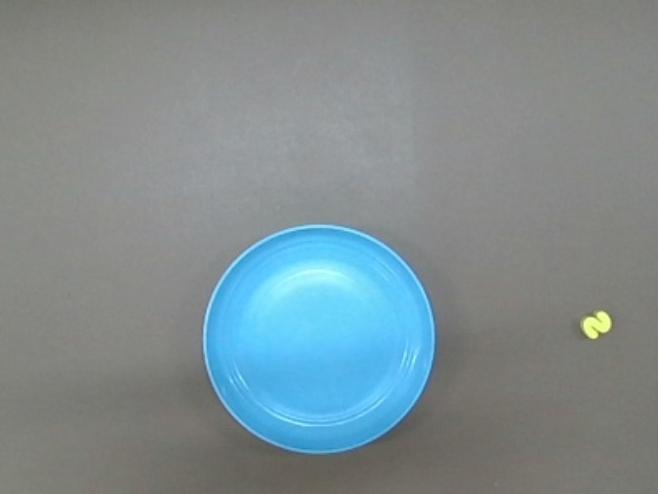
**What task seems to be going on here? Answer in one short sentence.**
It may be a pick-and-place task with the small object and the plate, though no motion is visible.

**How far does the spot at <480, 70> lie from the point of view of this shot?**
In camera coordinates, the spot at <480, 70> has a depth of 571 millimeters.

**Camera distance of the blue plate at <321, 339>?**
From the viewpoint of this photo, the blue plate at <321, 339> is 562 millimeters away.

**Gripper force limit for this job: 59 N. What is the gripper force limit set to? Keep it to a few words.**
59 N

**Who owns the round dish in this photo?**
Can't tell from the photo.

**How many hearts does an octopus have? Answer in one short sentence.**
An octopus has three hearts.

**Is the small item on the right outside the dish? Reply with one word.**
Yes

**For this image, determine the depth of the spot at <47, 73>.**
From where the picture was taken, the spot at <47, 73> is about 553 millimeters away.

